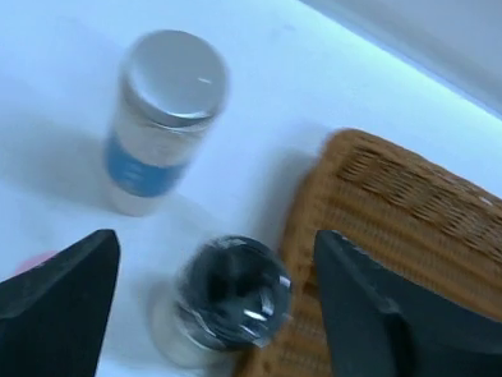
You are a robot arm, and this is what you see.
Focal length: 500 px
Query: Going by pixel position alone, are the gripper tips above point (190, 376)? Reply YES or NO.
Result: YES
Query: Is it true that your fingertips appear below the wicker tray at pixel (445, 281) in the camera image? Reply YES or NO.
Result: NO
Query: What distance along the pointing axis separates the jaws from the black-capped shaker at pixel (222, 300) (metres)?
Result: 0.040 metres
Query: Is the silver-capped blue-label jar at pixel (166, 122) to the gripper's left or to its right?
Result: left
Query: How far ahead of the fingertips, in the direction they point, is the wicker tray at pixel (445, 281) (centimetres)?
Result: 13.4 centimetres
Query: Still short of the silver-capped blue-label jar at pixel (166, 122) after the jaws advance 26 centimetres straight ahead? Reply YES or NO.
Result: NO
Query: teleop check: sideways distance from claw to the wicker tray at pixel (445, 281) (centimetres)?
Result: 19.7 centimetres to the right
